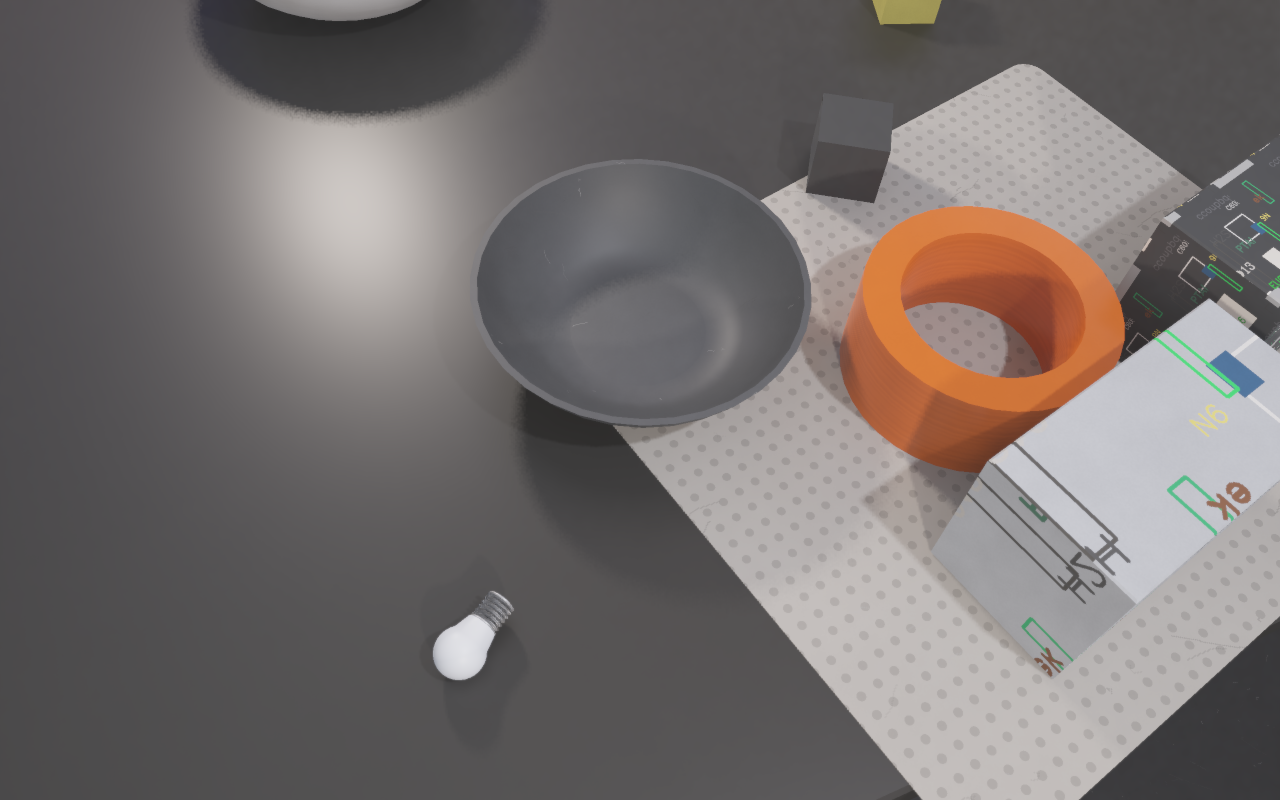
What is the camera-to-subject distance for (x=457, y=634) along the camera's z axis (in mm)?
383

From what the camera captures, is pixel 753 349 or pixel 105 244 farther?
pixel 105 244

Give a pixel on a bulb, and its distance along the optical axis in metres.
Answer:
[471,638], 0.383 metres

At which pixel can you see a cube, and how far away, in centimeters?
[850,148], 50.7 centimeters

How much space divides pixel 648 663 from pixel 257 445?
186 mm

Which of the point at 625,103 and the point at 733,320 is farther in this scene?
the point at 625,103

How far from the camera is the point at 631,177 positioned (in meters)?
0.491

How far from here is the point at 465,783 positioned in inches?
14.66

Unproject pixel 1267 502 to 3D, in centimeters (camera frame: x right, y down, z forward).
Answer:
(26.3, 4.3, 44.8)

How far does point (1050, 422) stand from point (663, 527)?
0.152 metres

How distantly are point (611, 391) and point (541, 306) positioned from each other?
0.053 meters

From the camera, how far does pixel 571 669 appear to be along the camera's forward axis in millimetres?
396

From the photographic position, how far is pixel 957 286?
49.0cm

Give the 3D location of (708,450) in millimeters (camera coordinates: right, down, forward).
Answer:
(29, 21, 450)

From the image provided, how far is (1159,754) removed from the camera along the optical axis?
1.145 m

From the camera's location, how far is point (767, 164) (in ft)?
1.791

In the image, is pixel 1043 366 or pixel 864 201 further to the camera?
pixel 864 201

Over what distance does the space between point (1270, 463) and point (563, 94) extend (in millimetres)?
375

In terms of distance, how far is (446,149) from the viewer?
0.542 metres
